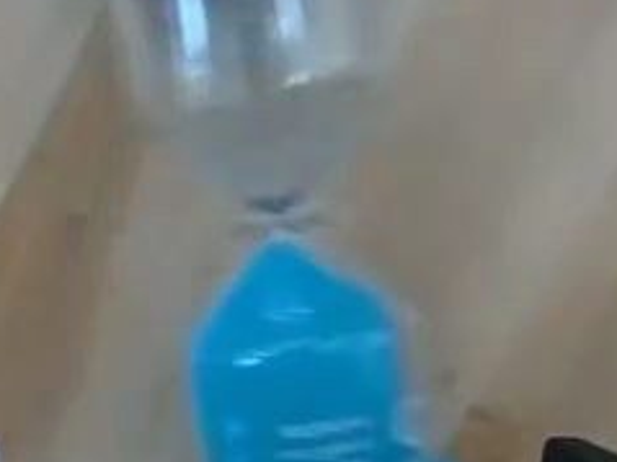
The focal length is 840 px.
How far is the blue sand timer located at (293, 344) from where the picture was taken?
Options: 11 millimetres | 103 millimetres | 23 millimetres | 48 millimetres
103 millimetres

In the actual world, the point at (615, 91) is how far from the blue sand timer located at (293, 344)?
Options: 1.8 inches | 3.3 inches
3.3 inches

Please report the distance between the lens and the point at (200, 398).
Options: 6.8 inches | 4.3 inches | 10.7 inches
4.3 inches

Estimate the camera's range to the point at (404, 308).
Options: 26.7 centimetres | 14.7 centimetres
14.7 centimetres

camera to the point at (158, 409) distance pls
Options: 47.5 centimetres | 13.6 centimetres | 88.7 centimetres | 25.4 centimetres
13.6 centimetres

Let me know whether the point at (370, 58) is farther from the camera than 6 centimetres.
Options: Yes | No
Yes

